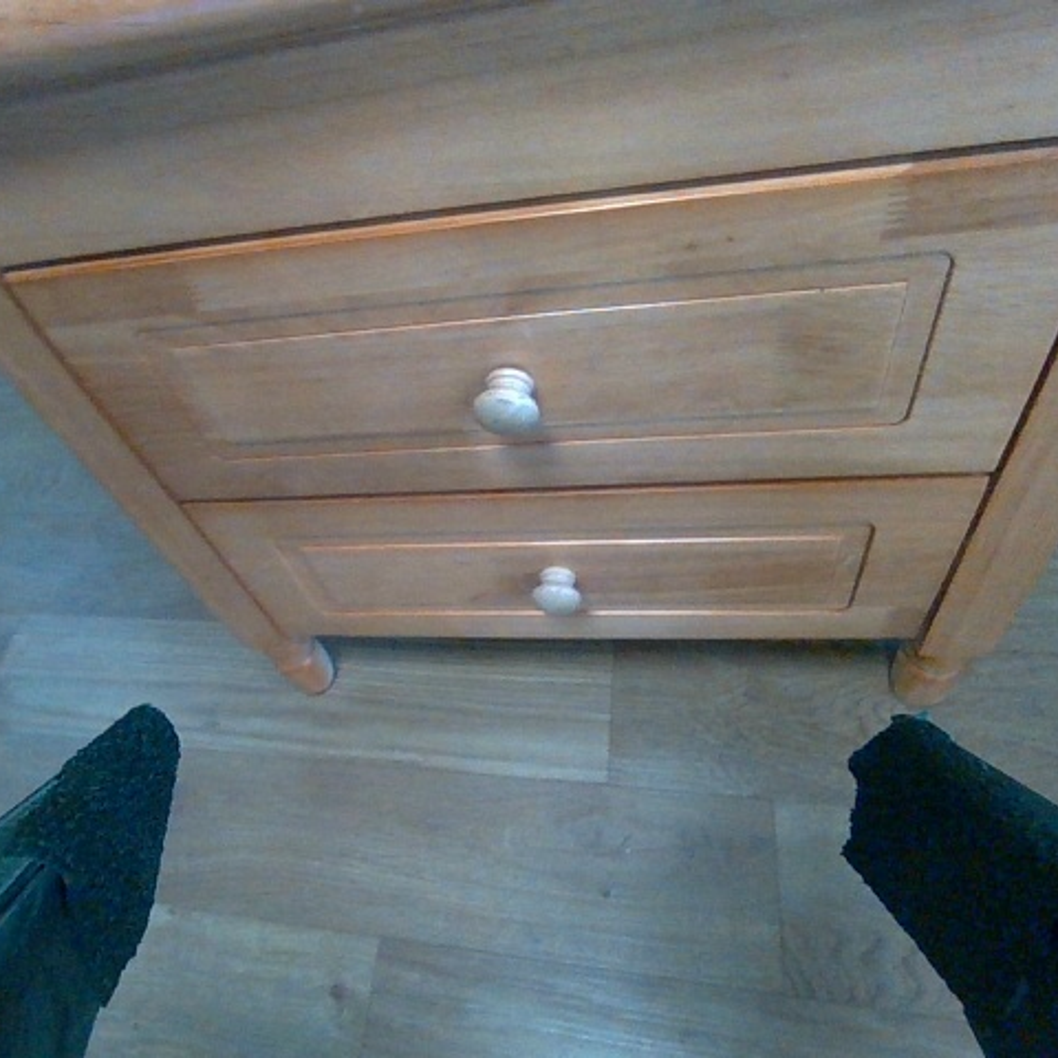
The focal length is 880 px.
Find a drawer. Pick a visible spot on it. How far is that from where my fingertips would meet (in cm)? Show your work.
Where the fingertips would meet: pixel (500, 737), depth ~ 10.0 cm
Drawer: pixel (810, 560), depth ~ 42.3 cm
Ahead = object depth - fingertip depth = 42.3 - 10.0 = 32.3 cm
Right of the fingertips ~ 17.5 cm
Down from the fingertips ~ -1.2 cm
Total distance = sqrt(ahead**2 + right**2 + down**2) = sqrt(32.3**2 + 17.5**2 + (-1.2)**2) = 36.8 cm
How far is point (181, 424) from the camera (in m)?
0.39
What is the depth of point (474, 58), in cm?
23.7
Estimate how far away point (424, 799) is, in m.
0.61
